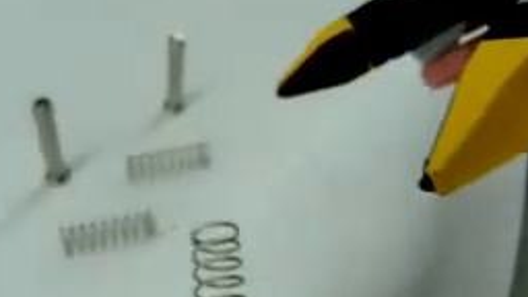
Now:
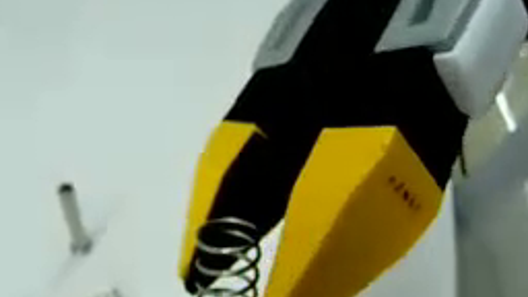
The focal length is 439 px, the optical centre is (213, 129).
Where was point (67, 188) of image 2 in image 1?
[178, 44]
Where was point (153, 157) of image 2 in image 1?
[256, 50]
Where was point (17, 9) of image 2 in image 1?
out of view
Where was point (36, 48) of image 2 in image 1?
out of view
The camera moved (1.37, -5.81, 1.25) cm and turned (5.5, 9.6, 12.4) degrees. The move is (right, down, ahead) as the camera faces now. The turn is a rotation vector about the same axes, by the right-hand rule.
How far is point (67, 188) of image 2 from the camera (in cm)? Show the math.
Same point in image 1: (178, 44)
Lens distortion: too large to triangulate
Depth ≈ 26.8 cm
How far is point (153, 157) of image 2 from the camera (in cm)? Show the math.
Same point in image 1: (256, 50)
Lens distortion: small
Corrected for the turn = (256, 50) rotated by (-5.5, -9.6, -12.4) degrees = (169, 93)
Shift in y = 93 − 157 = -64 px
Pixels from centre = 93 − 129 = -36 px
Depth = (focal length × move down − pixels from centre × move ahead) / shift = (439 × (-5.81) − (-36) × 1.25) / (-64) = (-2550.59 − (-45)) / (-64) = -2505.59 / (-64) = 39.1 cm
